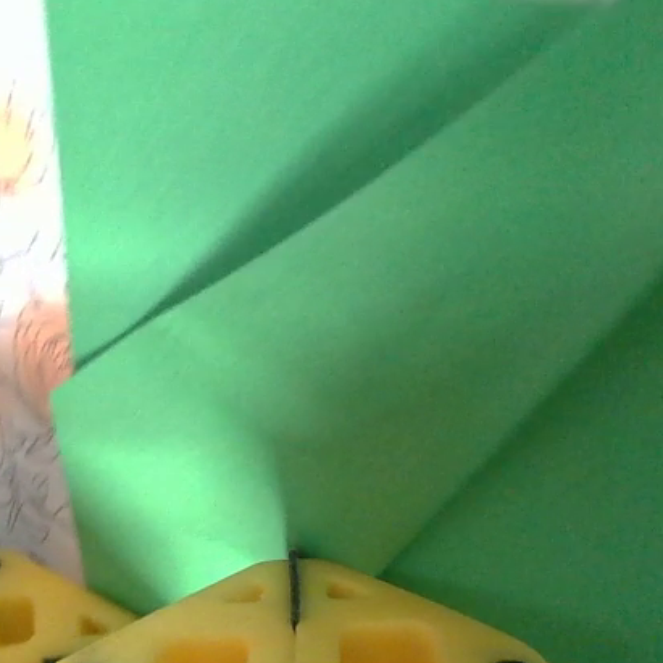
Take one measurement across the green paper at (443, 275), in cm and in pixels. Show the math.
Real span ≈ 2.8 cm
Opposite edges: (376, 179), (534, 407)
Span in the image = √((534 - 376)² + (407 - 179)²) = 277 px
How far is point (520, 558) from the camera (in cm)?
7.2
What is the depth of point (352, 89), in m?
0.065
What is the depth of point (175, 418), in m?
0.093
